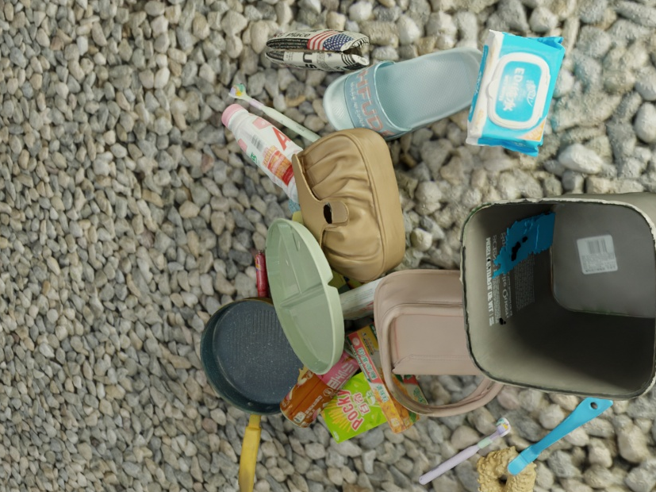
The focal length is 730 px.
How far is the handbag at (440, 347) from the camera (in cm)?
96.8
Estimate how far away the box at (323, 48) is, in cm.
101.6
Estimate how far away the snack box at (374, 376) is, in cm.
106.1
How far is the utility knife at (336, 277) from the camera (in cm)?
108.3
